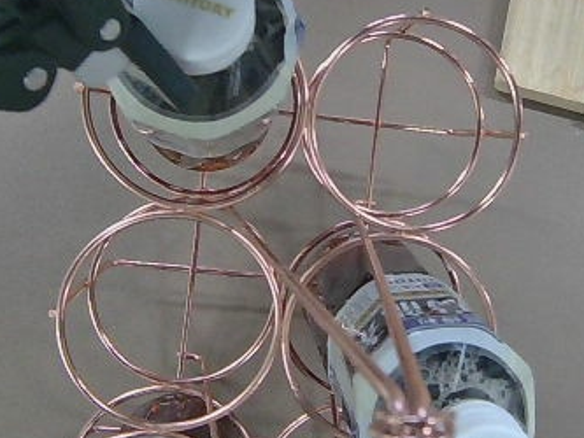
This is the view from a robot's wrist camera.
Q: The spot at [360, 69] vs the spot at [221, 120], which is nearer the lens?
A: The spot at [221, 120]
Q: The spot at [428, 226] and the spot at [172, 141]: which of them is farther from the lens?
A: The spot at [428, 226]
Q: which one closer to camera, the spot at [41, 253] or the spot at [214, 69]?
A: The spot at [214, 69]
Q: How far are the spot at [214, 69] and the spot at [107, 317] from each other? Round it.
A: 28 cm
